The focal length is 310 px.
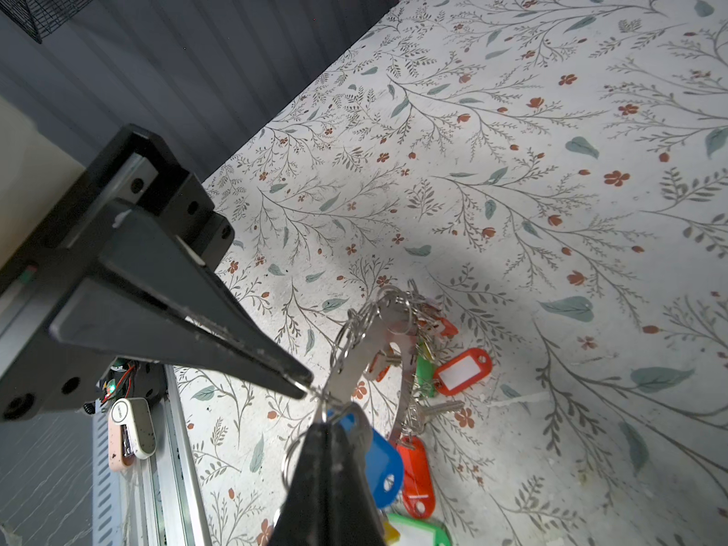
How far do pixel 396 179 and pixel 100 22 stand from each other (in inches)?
19.58

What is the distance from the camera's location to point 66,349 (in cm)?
9.1

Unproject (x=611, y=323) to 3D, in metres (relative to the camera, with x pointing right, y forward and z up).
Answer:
(0.177, 0.248, -0.034)

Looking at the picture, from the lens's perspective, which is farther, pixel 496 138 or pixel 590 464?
pixel 496 138

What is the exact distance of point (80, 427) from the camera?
0.37 meters

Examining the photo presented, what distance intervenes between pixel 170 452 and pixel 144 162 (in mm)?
326

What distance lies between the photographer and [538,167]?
1.076 feet

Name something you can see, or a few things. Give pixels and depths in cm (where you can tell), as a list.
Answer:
- keys [439, 410]: 24.9 cm
- tilted keyring [361, 351]

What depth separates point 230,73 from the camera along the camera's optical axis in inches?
21.51

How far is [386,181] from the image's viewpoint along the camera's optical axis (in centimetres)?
39.0

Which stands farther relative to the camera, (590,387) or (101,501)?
(101,501)

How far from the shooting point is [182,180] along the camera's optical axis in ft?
0.40

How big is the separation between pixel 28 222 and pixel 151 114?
1.839ft

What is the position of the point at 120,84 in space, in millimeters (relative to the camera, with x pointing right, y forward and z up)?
(-405, 455, 294)

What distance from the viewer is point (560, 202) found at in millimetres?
304

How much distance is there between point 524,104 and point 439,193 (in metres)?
0.14

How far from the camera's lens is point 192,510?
27.5 centimetres

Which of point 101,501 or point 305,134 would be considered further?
point 305,134
